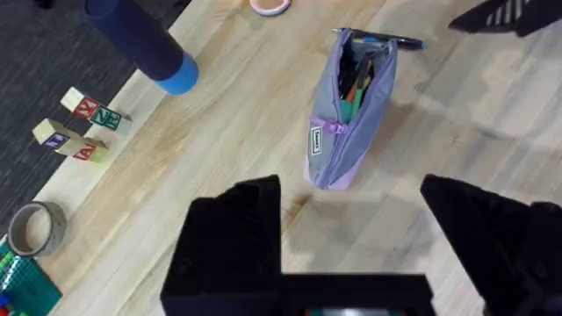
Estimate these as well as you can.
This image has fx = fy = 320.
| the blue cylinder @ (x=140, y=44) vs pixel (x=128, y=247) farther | Pixel (x=128, y=247) |
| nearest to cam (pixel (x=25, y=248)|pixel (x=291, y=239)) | Pixel (x=291, y=239) |
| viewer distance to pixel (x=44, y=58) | 69.7 in |
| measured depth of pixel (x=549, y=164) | 17.1 in |
